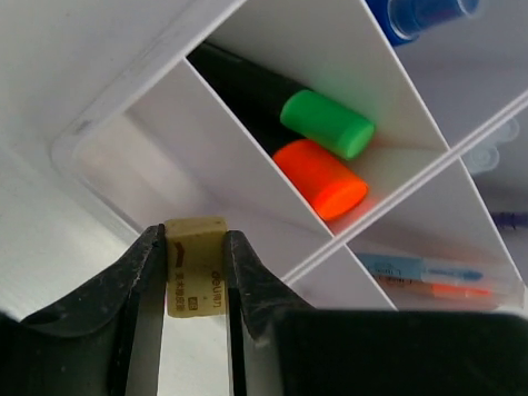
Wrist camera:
The cap at pixel x=311, y=114 has a width of two centimetres.
From one end to the other, the cap at pixel x=311, y=114 is roughly four centimetres.
Of the translucent white compartmented organiser tray at pixel x=162, y=152 and the cap at pixel x=311, y=114, the camera is farther from the translucent white compartmented organiser tray.
The distance of the eraser at pixel x=195, y=238 from the translucent white compartmented organiser tray at pixel x=162, y=152 is about ten centimetres.
